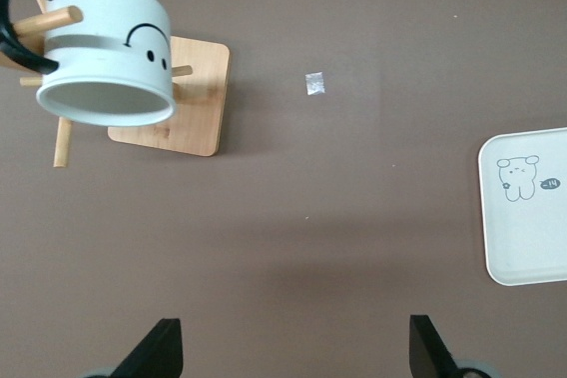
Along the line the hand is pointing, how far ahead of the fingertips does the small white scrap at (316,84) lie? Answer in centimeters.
40.0 cm

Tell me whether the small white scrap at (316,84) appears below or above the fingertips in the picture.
above

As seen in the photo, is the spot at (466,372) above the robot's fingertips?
no

